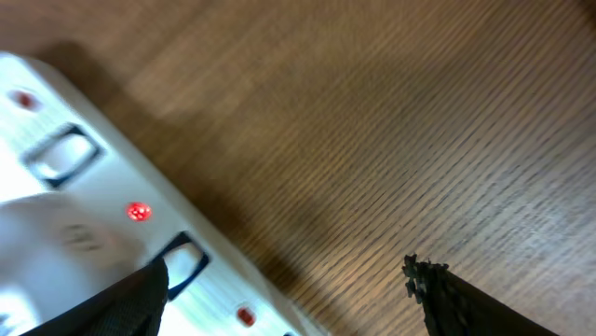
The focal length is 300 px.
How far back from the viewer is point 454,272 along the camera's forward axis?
13.0 centimetres

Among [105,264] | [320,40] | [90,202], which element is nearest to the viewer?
[105,264]

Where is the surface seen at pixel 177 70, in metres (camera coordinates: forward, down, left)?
(0.123, -0.040, 0.048)

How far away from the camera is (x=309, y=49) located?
12.3 centimetres

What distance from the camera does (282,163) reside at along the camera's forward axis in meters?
0.126

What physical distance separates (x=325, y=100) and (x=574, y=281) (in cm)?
13.4

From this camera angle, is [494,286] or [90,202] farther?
[494,286]

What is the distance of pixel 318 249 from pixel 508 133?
9.4 cm

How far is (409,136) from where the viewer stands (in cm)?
12.6

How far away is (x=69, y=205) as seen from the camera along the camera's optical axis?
3.47 inches

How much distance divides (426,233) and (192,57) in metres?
0.122

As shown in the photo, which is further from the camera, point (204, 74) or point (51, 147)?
point (204, 74)

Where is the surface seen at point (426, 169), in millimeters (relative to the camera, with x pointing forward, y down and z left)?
(127, 1, -55)

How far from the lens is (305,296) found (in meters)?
0.130

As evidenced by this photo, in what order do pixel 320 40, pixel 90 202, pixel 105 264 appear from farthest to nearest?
pixel 320 40
pixel 90 202
pixel 105 264

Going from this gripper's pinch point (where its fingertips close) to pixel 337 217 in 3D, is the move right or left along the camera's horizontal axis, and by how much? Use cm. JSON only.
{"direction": "right", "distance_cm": 1.8}

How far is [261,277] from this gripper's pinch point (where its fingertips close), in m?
0.035

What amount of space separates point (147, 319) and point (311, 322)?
7.1 centimetres

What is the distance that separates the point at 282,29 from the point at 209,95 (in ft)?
0.131

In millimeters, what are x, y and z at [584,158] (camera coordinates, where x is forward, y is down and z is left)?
(127, -4, -122)

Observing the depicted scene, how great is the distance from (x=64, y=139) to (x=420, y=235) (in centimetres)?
14.1

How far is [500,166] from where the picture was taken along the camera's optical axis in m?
0.127

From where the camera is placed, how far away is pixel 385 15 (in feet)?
0.400

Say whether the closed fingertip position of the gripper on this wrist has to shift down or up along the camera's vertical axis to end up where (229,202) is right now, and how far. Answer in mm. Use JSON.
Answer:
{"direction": "up", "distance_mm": 20}

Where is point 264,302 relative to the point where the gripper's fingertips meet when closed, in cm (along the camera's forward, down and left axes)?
(1.7, 1.5, 1.1)

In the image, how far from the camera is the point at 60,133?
0.104 metres
